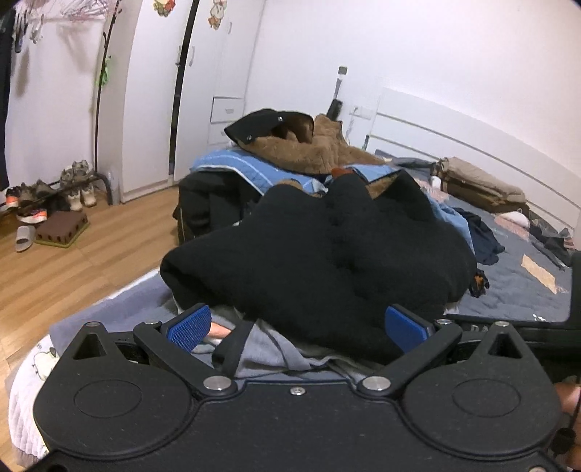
Input: how far away is the point at (x=111, y=215) from the camera in this shot
Output: Estimated at 4.3 ft.
Input: how far is it the point at (x=313, y=41) to the point at (x=111, y=215)
Output: Roughly 6.0 ft in a straight line.
Input: Say the depth of the point at (x=175, y=144).
Output: It's 5.3 ft away.
Input: in the picture how much farther away the point at (x=313, y=41) is than the point at (x=162, y=422)
Output: 5.2 ft behind.
